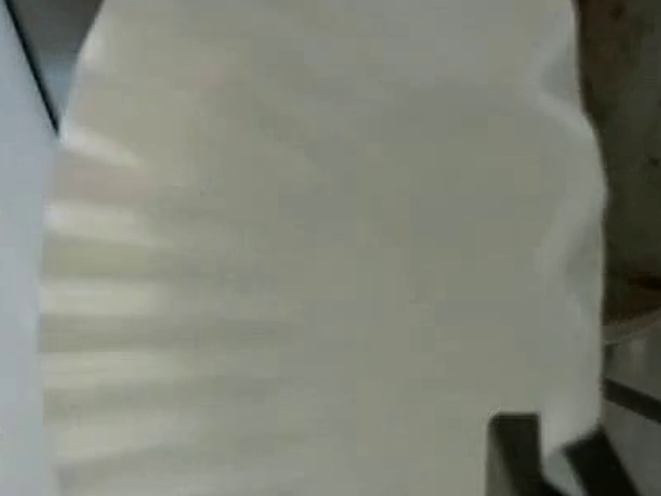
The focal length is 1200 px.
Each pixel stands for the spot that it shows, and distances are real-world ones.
**Question:** How distant is pixel [599, 90] from pixel [265, 310]?
**Answer:** My estimate is 24.8 cm.

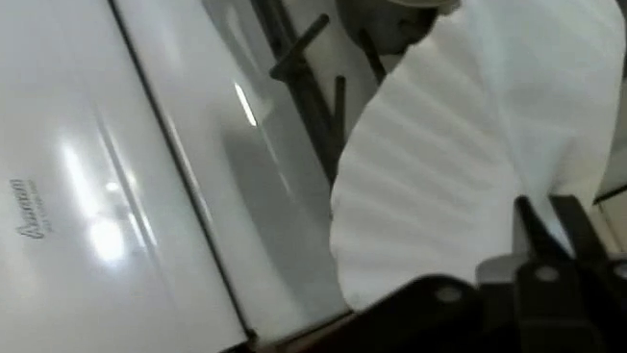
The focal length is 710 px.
**Question:** How distant is pixel [15, 148] from pixel [512, 88]?
**Answer:** My estimate is 37.7 cm.

